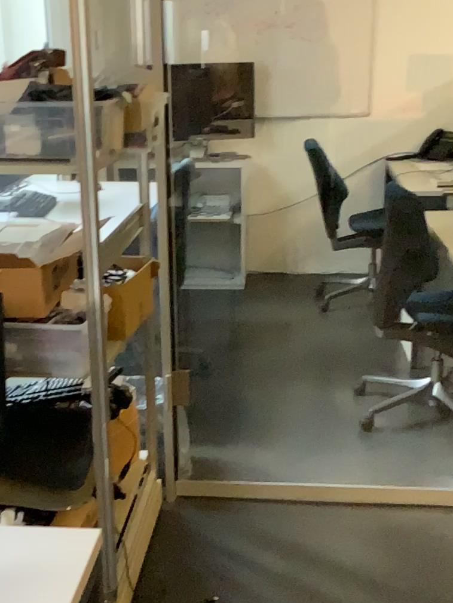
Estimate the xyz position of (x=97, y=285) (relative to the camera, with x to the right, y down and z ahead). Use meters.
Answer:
(-0.33, -0.04, 2.46)

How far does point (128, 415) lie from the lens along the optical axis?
296 cm

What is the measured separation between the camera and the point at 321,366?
4.38 m

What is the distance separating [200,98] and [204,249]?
1.52 ft

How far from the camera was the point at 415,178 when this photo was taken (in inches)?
134

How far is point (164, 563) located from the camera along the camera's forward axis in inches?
110

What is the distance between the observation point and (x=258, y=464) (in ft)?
11.0

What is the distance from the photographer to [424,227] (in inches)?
133

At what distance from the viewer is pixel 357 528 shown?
9.88ft

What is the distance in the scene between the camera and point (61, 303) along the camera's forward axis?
241 cm

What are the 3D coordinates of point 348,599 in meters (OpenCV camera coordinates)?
(0.34, 0.82, 2.61)

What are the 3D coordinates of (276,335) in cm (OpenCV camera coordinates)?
(26, 18, 494)

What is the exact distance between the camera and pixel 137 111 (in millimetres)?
2503
